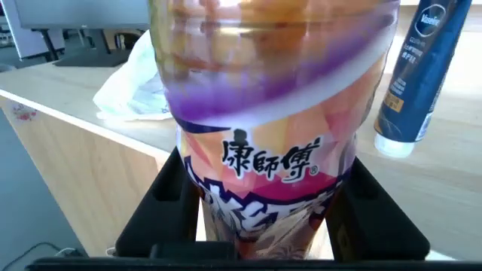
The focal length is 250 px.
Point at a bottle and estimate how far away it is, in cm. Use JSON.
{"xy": [402, 121], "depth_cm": 29.3}
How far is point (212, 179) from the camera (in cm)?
7.7
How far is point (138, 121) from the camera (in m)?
0.444
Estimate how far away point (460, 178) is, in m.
0.290
